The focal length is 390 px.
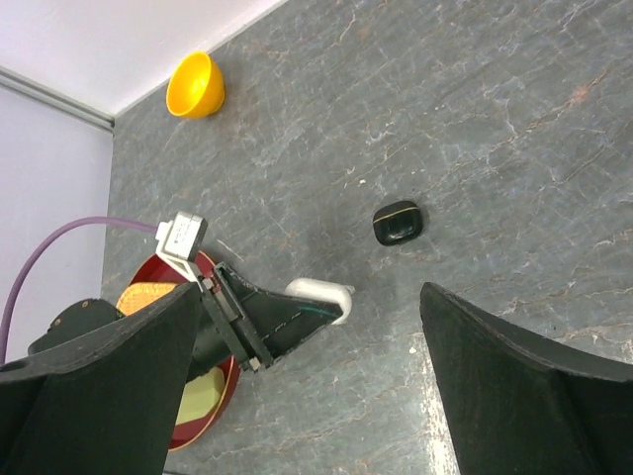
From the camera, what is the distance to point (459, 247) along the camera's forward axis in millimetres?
391

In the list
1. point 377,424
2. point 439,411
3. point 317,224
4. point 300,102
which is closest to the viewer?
point 439,411

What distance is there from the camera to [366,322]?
432mm

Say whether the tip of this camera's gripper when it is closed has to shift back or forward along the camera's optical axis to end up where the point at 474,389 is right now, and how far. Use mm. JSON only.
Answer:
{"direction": "back", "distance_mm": 49}

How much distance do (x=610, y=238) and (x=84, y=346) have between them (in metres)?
0.382

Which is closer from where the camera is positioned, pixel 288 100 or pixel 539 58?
pixel 539 58

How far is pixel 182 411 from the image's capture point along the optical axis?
458 millimetres

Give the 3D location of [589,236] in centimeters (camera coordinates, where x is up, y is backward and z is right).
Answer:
(0.2, -33.0, 23.7)

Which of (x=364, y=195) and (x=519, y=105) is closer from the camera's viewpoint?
(x=519, y=105)

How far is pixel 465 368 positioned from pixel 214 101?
621mm

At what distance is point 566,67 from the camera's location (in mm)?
366

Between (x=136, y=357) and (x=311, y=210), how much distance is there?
0.420 metres

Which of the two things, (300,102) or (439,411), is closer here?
(439,411)

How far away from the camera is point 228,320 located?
0.337m

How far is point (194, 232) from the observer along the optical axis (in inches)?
13.51

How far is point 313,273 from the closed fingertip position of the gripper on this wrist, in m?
0.339

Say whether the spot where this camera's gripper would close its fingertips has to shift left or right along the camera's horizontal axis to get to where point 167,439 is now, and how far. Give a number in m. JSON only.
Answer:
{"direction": "left", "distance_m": 0.042}

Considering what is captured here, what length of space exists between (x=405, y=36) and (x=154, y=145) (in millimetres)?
520

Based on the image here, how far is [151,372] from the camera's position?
0.343 ft

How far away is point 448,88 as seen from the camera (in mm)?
431

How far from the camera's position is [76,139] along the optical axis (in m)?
0.875

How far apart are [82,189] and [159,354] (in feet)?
2.963

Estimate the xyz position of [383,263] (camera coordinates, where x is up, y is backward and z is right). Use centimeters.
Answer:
(-2.8, -43.5, 7.7)

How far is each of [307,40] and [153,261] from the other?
435 mm

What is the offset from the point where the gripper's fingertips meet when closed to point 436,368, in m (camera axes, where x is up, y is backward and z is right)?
(-0.023, 0.018, 0.043)

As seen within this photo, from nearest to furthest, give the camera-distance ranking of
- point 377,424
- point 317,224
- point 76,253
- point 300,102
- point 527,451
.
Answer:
point 527,451 < point 377,424 < point 317,224 < point 300,102 < point 76,253

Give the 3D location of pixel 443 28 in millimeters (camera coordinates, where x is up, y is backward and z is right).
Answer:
(246, -449, 151)
